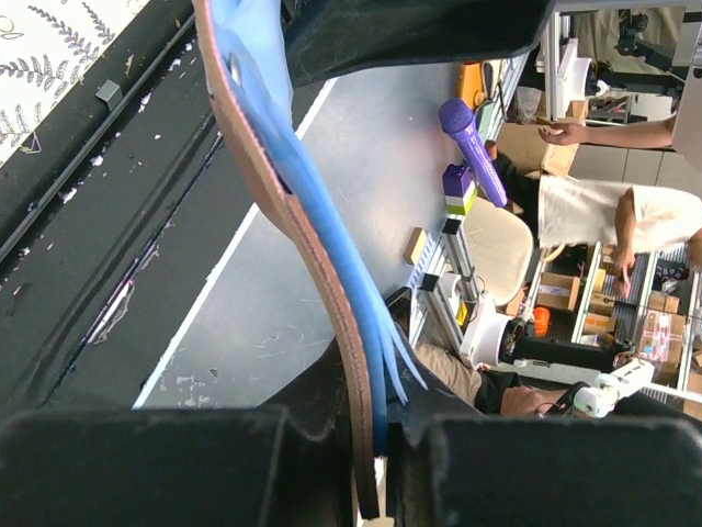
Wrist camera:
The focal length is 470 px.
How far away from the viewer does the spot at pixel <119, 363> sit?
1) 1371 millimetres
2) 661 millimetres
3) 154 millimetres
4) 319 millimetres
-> 4
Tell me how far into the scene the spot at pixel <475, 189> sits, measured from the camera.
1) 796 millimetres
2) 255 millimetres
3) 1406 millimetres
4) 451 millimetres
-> 1
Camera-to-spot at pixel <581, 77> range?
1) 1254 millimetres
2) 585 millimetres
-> 1
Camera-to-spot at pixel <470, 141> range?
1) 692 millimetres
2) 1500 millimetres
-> 1
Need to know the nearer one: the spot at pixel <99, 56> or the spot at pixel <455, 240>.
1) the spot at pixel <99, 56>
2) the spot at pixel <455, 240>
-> 1
